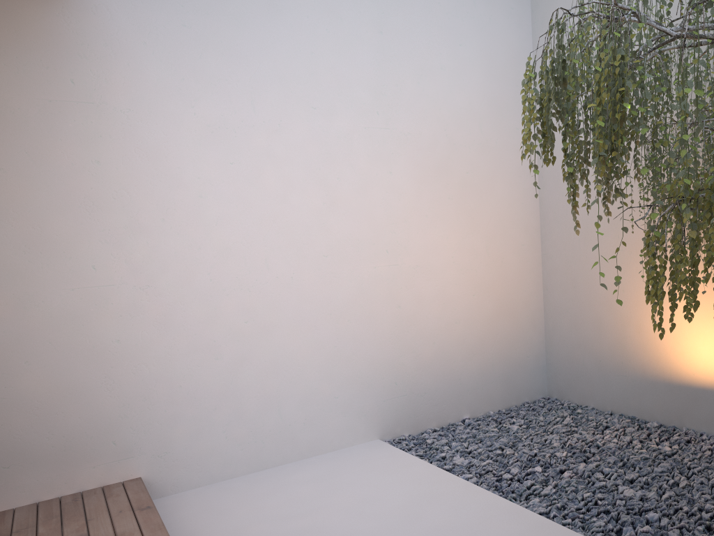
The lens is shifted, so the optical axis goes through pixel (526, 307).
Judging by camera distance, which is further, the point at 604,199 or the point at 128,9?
the point at 128,9

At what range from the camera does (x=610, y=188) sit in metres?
2.28

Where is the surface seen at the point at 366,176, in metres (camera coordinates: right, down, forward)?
(-1.00, -0.83, 3.71)

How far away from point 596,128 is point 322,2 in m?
2.37

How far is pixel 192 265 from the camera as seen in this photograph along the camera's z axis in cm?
312

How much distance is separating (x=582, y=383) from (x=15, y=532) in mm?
3261

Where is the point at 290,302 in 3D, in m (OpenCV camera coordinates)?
(-1.36, -0.03, 3.45)

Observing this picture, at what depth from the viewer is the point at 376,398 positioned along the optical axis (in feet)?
12.5

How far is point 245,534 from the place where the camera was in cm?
259

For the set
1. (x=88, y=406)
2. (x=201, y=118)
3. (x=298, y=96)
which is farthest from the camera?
(x=298, y=96)

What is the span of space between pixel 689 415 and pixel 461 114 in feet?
8.48

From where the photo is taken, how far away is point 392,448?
363cm

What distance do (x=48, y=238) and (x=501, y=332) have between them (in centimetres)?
273

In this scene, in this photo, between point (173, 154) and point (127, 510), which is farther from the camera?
point (173, 154)

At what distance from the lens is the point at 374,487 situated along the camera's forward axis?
303cm

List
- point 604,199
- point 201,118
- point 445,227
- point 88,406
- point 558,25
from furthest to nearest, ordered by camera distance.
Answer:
point 445,227 > point 201,118 > point 88,406 > point 604,199 > point 558,25

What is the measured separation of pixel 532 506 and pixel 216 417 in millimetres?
1834

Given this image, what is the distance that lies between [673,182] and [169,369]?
8.82 ft

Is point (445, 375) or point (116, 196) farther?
point (445, 375)

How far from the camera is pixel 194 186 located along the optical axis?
3.11m

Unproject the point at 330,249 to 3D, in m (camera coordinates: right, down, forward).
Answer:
(-1.18, -0.36, 3.58)

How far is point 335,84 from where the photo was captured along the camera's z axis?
11.7ft

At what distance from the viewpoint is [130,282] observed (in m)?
2.95
